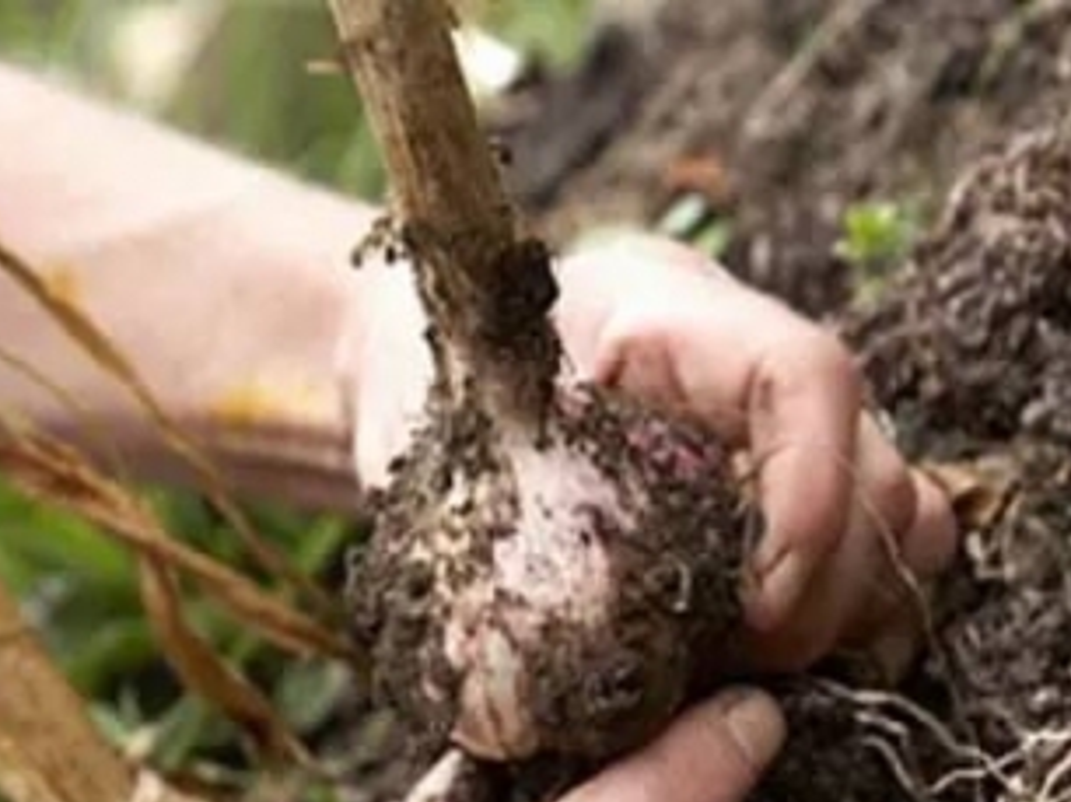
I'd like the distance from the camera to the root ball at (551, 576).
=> The depth is 827 millimeters.
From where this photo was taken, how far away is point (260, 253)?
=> I'd say 1029 millimeters.
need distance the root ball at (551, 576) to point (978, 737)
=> About 103 millimeters apart.
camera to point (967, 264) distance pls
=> It's 965 millimeters away.
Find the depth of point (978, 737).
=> Its depth is about 892 millimeters.
